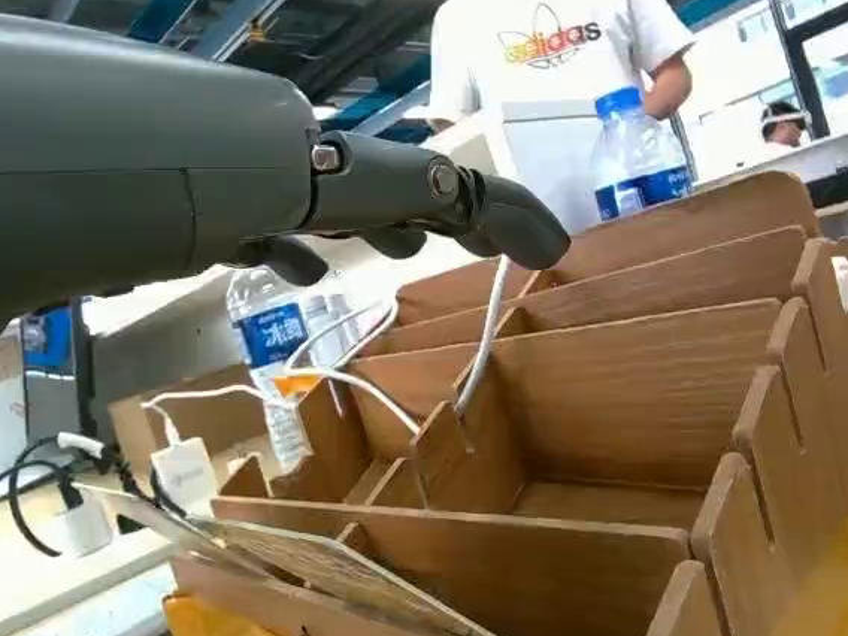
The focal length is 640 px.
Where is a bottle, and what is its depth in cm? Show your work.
Position in the image: (644, 179)
Edges: (593, 161), (675, 136)
Span in the image = √((675 − 593)² + (161 − 136)²) = 86 px
Real span ≈ 5.8 cm
Depth = focal length × real span / span in the image = 640 × 5.8 / 86 = 43.2 cm
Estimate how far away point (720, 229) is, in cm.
20.7
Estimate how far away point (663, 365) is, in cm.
18.0
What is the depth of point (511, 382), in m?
0.224
